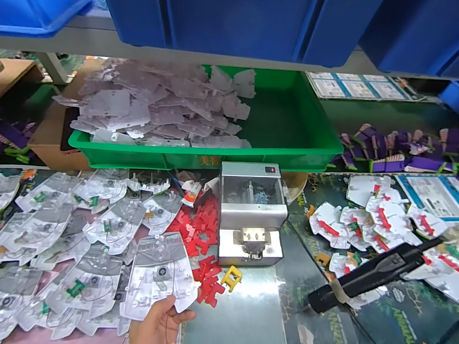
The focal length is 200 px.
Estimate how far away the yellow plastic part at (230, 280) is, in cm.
42.0
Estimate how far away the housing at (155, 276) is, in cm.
30.6
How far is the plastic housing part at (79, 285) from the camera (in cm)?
38.3
